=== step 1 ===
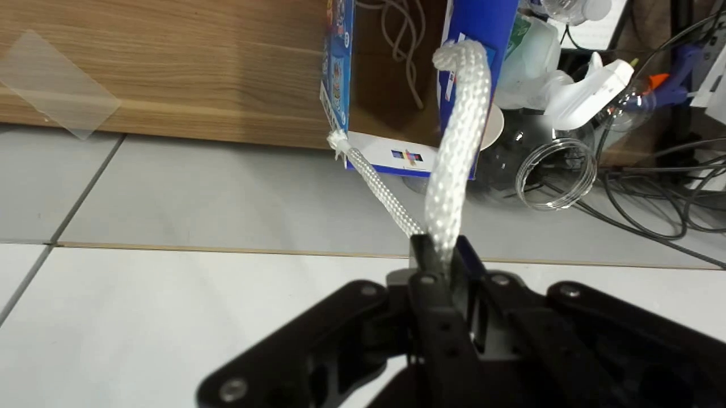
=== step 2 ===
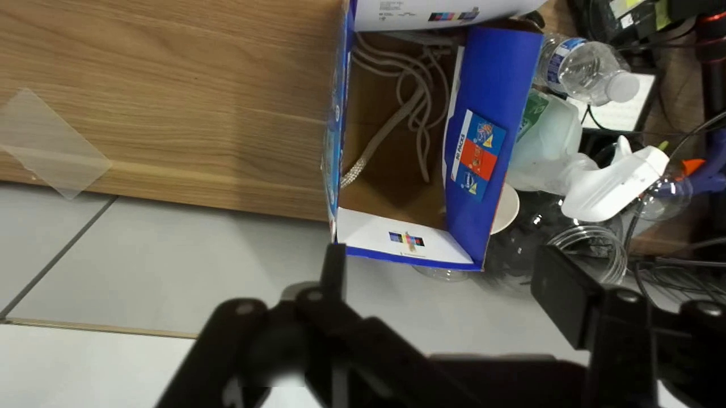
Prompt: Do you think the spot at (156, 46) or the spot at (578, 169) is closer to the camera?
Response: the spot at (578, 169)

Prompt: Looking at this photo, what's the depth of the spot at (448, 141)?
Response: 44.7 centimetres

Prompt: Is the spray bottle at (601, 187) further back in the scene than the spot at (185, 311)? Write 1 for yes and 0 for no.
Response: 0

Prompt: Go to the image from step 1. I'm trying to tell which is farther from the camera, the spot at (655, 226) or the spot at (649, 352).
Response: the spot at (655, 226)

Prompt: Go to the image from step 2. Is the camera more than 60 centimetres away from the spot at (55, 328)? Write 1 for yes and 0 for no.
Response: 0

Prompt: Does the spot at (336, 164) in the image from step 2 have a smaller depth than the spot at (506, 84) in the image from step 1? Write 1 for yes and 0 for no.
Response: 1

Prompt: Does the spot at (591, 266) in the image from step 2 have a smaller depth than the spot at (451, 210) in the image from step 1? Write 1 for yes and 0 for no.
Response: 0

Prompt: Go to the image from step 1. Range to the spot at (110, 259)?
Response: 46.9 centimetres

